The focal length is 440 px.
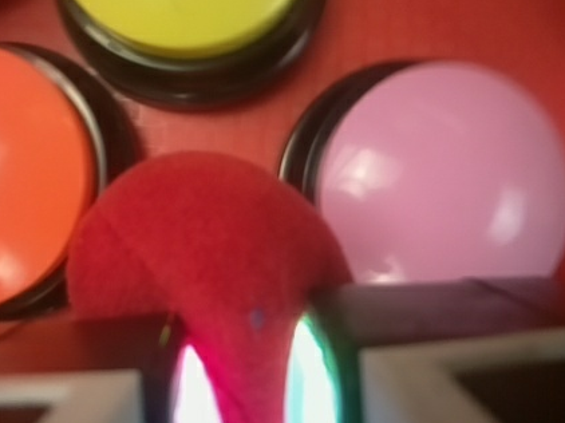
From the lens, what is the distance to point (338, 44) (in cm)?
15.2

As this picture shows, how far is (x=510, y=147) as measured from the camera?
4.69 inches

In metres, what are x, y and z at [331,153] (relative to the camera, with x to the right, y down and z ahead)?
(0.013, -0.015, 0.117)

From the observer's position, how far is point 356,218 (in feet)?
0.378

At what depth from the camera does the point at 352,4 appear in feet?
0.501

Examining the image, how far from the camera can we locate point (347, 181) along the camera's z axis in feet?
0.378

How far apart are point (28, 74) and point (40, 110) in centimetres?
1.0

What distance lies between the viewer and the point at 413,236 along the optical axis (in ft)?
0.381

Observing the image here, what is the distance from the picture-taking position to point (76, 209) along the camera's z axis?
0.108 metres

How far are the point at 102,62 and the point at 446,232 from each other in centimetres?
10.9

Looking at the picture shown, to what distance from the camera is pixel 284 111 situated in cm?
15.0

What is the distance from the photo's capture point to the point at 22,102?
0.344 ft

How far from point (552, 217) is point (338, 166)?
6.0 centimetres

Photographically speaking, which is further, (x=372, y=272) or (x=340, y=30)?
(x=340, y=30)

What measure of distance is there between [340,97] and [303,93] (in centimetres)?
2.1

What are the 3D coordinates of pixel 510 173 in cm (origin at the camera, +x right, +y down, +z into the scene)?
(6.1, -1.0, 11.9)

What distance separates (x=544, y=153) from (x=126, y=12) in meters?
0.118

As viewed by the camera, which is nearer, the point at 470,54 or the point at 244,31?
the point at 244,31

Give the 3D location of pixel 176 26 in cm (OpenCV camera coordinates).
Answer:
(-2.7, -4.8, 11.1)

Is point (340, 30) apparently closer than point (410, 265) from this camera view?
No
